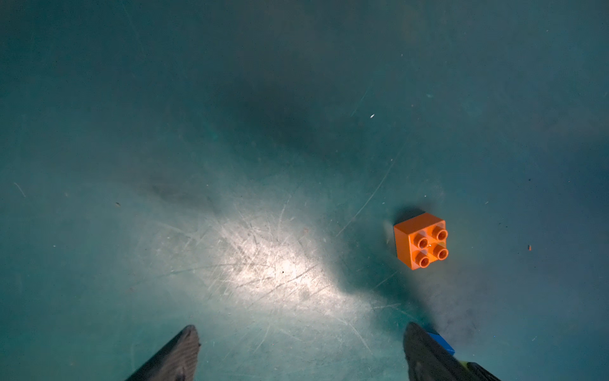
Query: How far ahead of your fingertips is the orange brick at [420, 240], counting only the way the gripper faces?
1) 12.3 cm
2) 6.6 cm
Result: 2
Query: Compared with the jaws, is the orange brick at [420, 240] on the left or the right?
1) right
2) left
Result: 1
